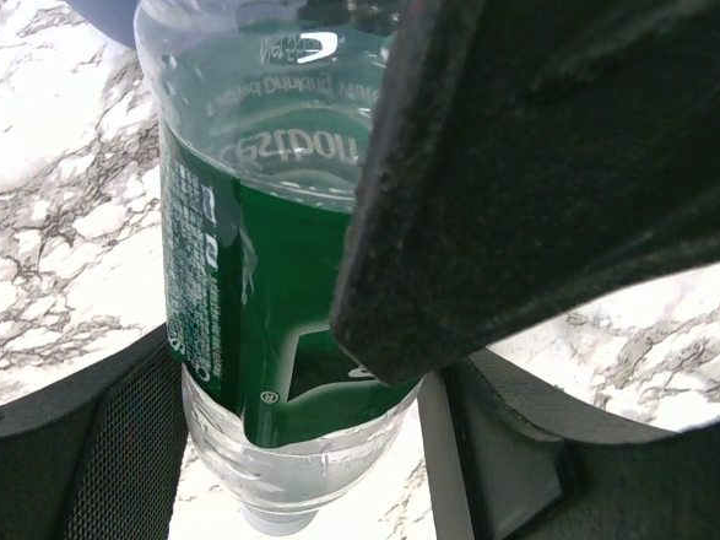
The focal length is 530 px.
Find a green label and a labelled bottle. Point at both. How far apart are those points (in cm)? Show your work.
Green label: at (261, 177), depth ≈ 7.8 cm
Labelled bottle: at (265, 25), depth ≈ 8.4 cm
Offset in the image plane ≈ 2.5 cm
Depth offset = 8.4 - 7.8 = 0.6 cm
Total distance = √(offset in the image plane² + depth offset²) = √(2.5² + 0.6²) = 2.6 cm
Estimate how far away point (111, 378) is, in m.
0.093
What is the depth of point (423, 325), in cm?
6.0
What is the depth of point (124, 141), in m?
0.397
